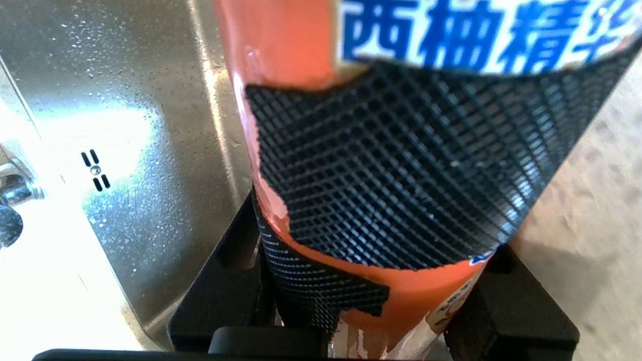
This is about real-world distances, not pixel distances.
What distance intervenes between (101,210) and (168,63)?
0.617ft

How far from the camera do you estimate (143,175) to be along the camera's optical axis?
16.24 inches

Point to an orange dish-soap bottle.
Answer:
(282, 41)

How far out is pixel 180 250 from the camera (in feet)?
1.566

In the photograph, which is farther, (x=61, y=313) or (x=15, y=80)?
(x=61, y=313)

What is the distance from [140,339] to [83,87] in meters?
0.331

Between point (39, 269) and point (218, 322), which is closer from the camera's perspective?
point (218, 322)

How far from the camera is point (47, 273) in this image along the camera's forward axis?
43.6cm

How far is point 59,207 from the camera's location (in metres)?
0.355

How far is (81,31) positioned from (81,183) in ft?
0.503

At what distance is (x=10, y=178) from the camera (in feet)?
1.088

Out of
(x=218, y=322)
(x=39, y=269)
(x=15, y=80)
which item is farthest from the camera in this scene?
(x=39, y=269)

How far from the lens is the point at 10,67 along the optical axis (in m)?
0.297

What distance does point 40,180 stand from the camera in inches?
13.31

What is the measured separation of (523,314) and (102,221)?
431 millimetres

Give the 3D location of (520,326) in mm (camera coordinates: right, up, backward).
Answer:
(45, -33, -74)

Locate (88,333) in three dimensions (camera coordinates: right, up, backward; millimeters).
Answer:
(-346, -228, -497)

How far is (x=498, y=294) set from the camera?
0.265ft
